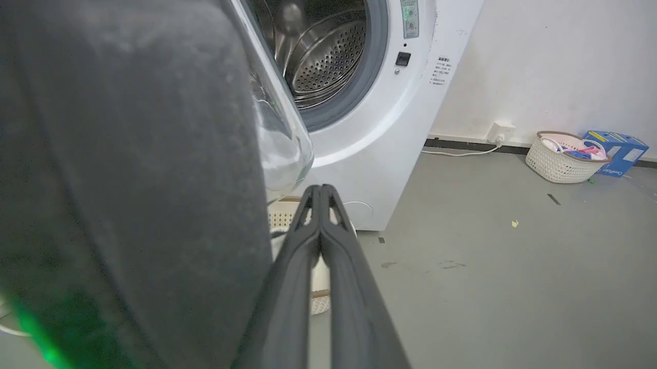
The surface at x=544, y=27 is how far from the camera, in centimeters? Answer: 87.5 cm
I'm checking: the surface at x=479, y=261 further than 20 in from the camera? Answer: yes
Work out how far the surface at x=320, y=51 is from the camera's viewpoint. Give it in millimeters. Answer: 752 mm
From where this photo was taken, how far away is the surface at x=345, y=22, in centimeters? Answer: 71.1 cm
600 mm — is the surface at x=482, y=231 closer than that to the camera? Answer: no
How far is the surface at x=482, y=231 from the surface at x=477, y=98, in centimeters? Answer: 58.2 cm
